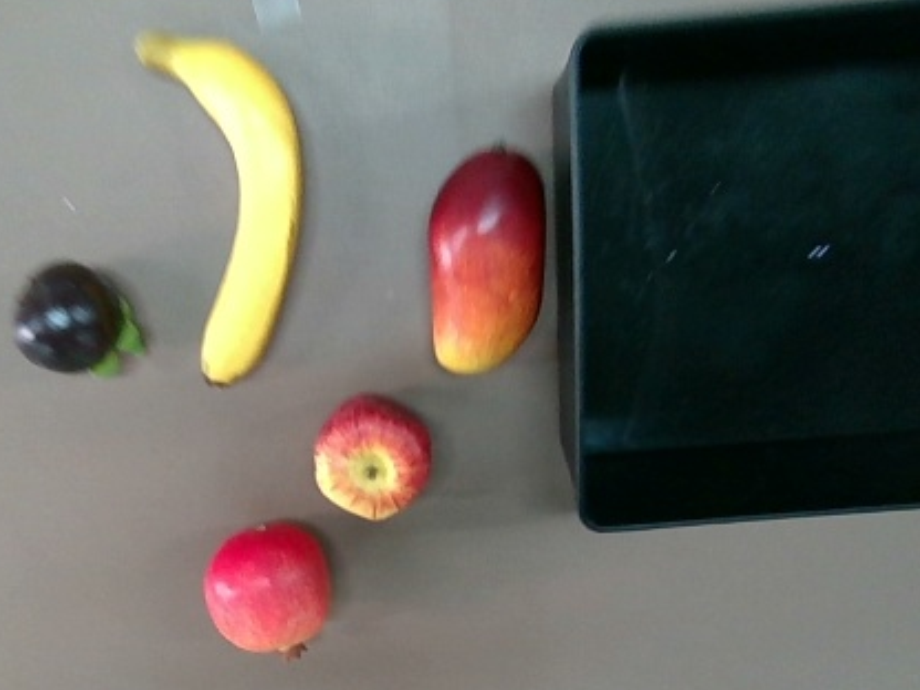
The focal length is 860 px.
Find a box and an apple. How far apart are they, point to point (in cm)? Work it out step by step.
Box: pixel (602, 498), depth ≈ 47.5 cm
Apple: pixel (372, 456), depth ≈ 48.1 cm
Difference in the image plane ≈ 12.9 cm
Depth difference = 48.1 - 47.5 = 0.6 cm
Straight-line distance = √(difference in the image plane² + depth difference²) = √(12.9² + 0.6²) = 12.9 cm
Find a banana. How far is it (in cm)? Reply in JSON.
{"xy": [246, 195], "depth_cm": 46.0}
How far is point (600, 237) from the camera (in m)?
0.493
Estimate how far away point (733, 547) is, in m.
0.556
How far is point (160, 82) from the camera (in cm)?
47.1
